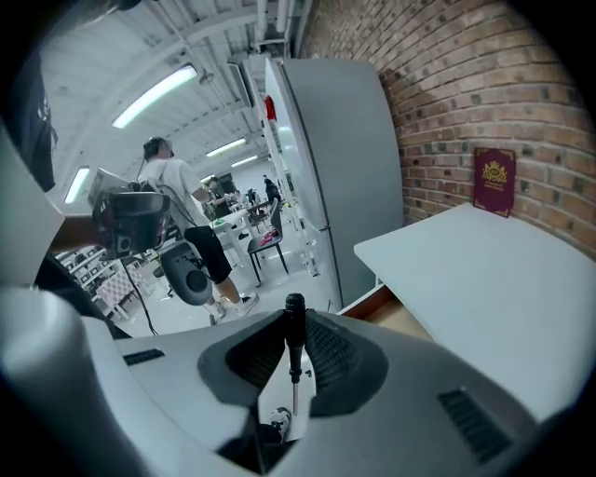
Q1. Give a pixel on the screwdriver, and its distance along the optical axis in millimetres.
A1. <294, 350>, 100 millimetres

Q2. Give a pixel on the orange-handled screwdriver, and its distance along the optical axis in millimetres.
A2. I don't see any orange-handled screwdriver in this image.

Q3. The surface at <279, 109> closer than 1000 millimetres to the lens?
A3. Yes

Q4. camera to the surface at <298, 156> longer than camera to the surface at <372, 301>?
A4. Yes

